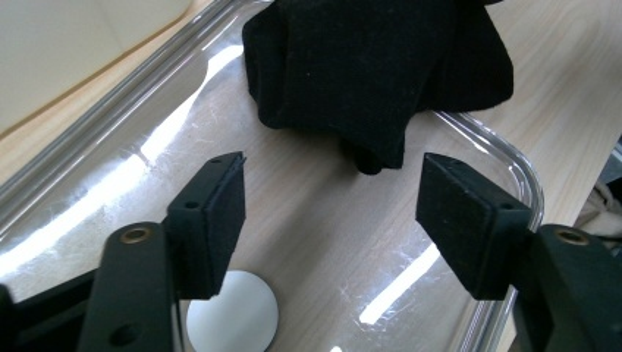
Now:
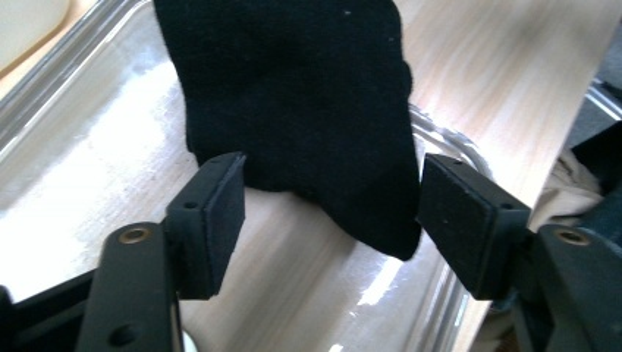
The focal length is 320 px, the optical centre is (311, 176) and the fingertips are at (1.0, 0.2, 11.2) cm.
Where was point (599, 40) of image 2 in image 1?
out of view
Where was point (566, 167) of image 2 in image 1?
[602, 196]
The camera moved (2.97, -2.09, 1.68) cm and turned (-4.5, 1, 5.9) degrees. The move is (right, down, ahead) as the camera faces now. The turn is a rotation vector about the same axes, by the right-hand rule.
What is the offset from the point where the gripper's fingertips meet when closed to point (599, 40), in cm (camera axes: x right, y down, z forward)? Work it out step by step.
Same point in image 1: out of view, so can't triangulate
Estimated depth: about 19.9 cm
Right of the camera: about 18.1 cm
Down from the camera: about -8.5 cm
Offset = (right, down, depth) - fingertips = (18.1, -8.5, 19.9) - (1.0, 0.2, 11.2) = (17.1, -8.7, 8.7) cm
Between the fingers? no
